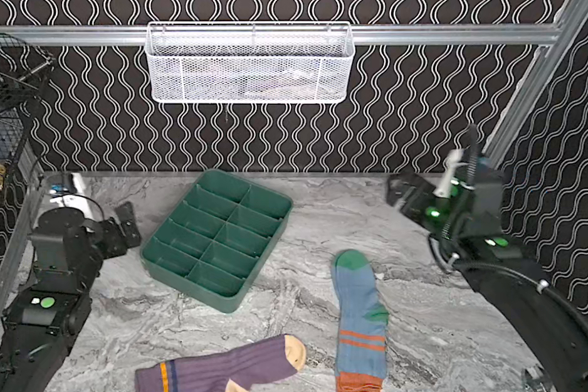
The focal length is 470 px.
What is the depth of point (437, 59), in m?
1.017
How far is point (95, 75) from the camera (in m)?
1.046
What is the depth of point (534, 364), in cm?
91.0
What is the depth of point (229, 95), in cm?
92.5
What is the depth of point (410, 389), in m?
0.881
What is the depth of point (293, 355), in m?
0.913
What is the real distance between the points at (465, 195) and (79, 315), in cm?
52.6
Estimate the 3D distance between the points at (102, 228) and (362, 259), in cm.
60.9
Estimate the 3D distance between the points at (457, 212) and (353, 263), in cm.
41.7
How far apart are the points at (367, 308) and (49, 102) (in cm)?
86.2
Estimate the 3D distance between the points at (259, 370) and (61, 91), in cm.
76.3
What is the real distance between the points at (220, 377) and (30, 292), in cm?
42.7
